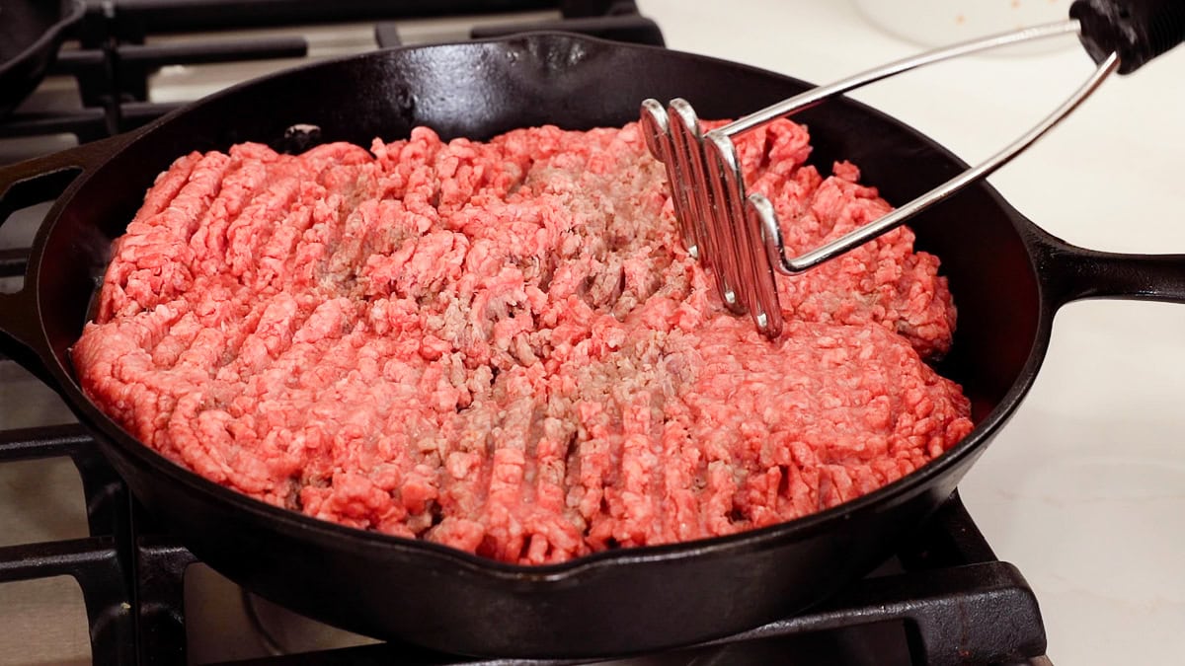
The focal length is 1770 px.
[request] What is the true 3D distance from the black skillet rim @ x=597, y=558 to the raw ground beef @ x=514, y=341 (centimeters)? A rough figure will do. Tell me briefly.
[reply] Just about 14 centimetres.
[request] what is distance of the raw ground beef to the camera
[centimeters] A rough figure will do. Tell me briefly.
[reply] That's 59 centimetres.
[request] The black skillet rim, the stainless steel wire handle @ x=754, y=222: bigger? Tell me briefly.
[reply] Larger one: the black skillet rim.
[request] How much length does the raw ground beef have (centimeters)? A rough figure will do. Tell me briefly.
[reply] around 28 centimetres
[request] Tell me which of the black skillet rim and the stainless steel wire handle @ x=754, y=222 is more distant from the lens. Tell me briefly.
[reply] My answer is the stainless steel wire handle.
